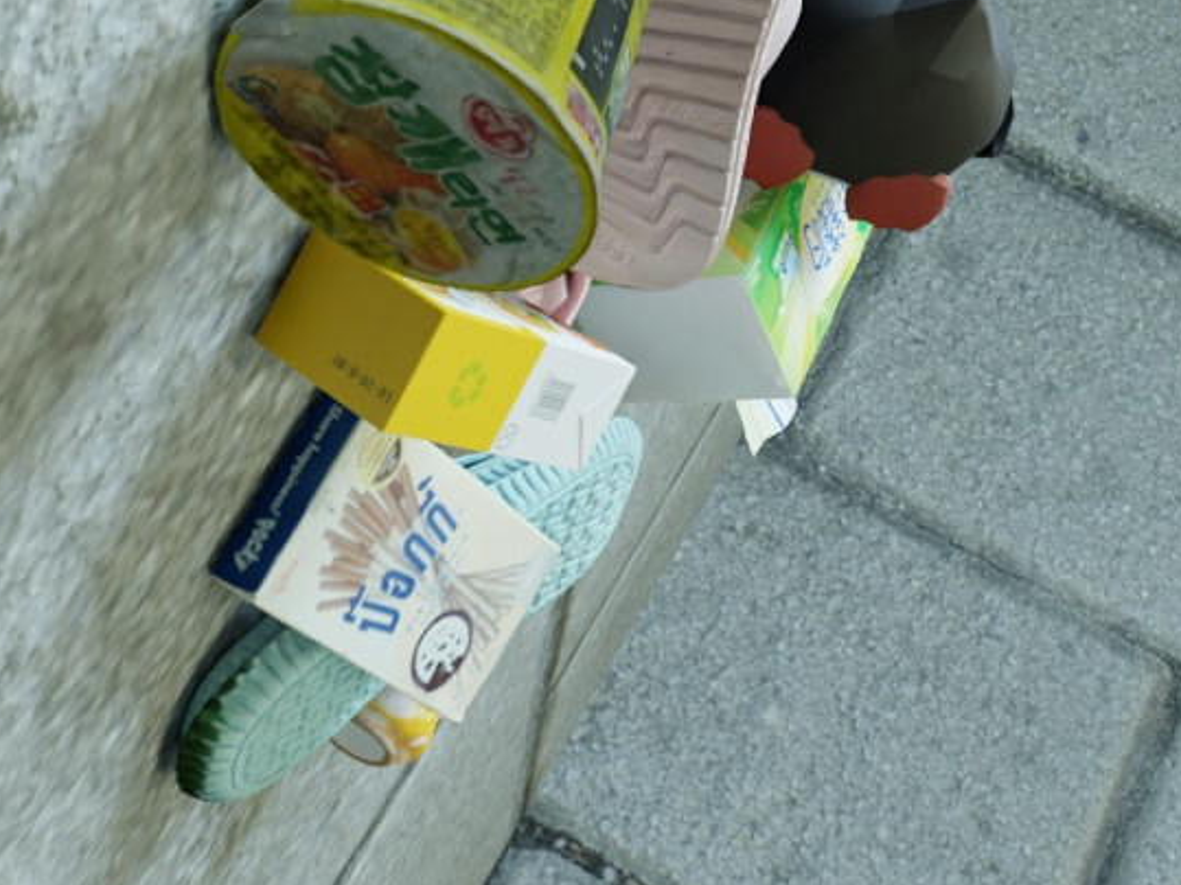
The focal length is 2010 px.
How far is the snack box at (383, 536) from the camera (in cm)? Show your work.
Opposite edges: (262, 477), (514, 630)
Real span across the view ≈ 11.1 cm
Span in pixels = √((514 - 262)² + (630 - 477)²) = 295 px
Depth = focal length · real span / span in pixels = 2010 · 11.1 / 295 = 75.6 cm
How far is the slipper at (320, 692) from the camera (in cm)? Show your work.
Opposite edges: (175, 746), (641, 439)
Real span across the view ≈ 23.6 cm
Span in pixels = √((641 - 175)² + (746 - 439)²) = 558 px
Depth = focal length · real span / span in pixels = 2010 · 23.6 / 558 = 85.0 cm
